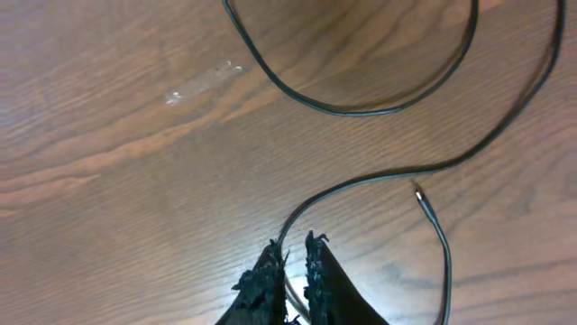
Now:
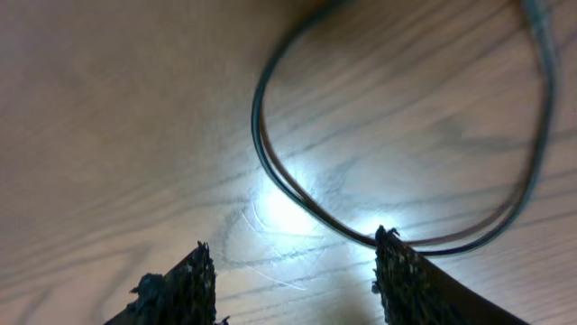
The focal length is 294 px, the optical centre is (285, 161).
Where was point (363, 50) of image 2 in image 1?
[341, 220]
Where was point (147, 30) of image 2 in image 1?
[223, 195]
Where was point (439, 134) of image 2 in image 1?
[385, 273]
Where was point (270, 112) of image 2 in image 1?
[285, 249]
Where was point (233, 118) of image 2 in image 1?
[263, 250]
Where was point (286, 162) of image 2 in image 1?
[291, 281]
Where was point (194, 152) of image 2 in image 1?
[234, 268]
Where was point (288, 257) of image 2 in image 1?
out of view
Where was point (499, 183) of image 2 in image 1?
[424, 309]
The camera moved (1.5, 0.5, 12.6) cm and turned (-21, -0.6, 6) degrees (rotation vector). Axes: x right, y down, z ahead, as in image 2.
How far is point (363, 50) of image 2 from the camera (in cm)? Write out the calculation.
Match in image 1: (341, 220)
Lens distortion: small
With the camera's turn undone = (341, 220) rotated by (21, 0.6, -6) degrees = (344, 105)
Shift in y = 105 - 50 = 55 px
Pixels from centre = 105 - 161 = -56 px
Depth = (focal length * move down - pixels from centre * move ahead) / shift = (294 * 0.5 - (-56) * 12.6) / 55 = (147 - (-705.6)) / 55 = 852.6 / 55 = 15.5 cm
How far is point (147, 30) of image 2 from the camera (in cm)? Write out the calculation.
Match in image 1: (223, 195)
Lens distortion: small
With the camera's turn undone = (223, 195) rotated by (21, 0.6, -6) degrees = (223, 92)
Shift in x = 223 - 147 = 76 px
Pixels from centre = 223 - 285 = -62 px
Depth = (focal length * move right - pixels from centre * move ahead) / shift = (294 * 1.5 - (-62) * 12.6) / 76 = (441 - (-781.2)) / 76 = 1222.2 / 76 = 16.1 cm
